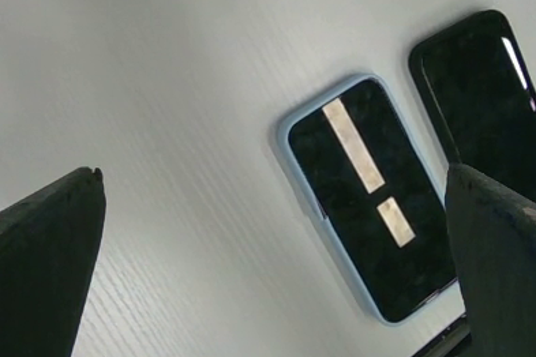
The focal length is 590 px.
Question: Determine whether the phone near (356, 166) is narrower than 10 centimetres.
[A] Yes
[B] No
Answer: [A]

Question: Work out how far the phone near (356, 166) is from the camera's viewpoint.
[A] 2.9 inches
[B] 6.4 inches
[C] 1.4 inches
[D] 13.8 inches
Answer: [D]

